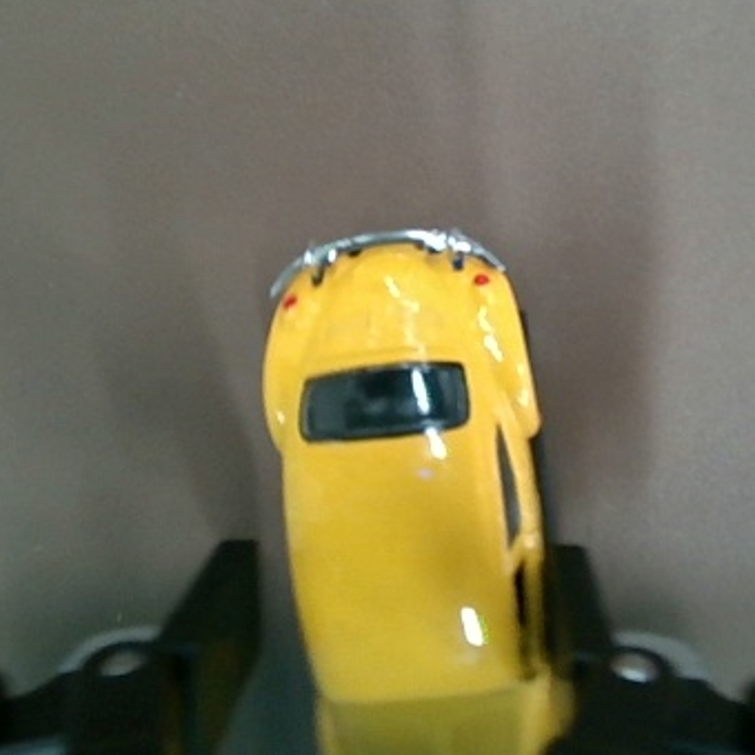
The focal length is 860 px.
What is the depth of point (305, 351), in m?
0.13
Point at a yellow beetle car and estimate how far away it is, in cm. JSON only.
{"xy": [400, 396], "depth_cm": 12.7}
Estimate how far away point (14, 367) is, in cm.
16.2
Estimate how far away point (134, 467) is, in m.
0.17
